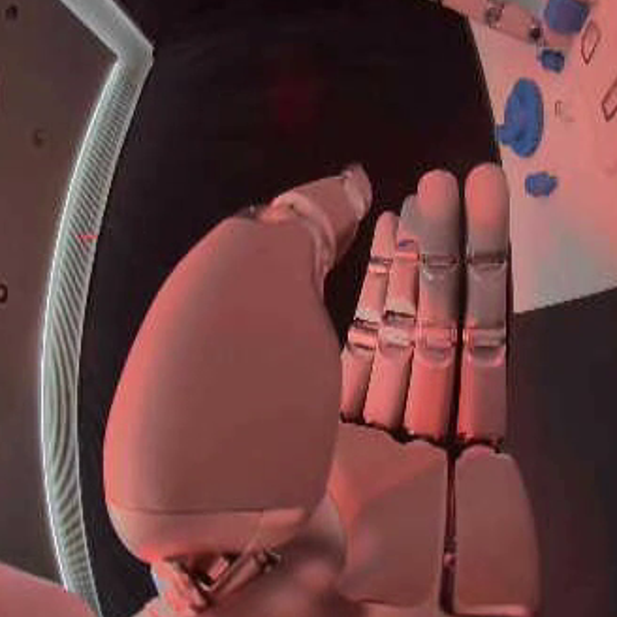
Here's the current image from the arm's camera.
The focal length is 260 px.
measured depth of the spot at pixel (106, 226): 95cm
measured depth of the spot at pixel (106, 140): 93cm
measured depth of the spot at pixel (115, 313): 87cm
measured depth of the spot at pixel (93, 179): 91cm
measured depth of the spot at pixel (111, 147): 96cm
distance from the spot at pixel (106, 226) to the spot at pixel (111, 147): 35cm
